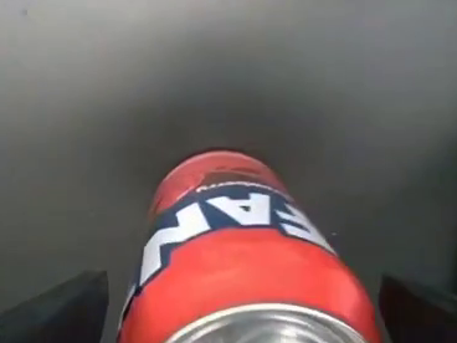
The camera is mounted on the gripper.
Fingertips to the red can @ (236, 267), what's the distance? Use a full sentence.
The distance from the fingertips to the red can @ (236, 267) is 2.2 centimetres.
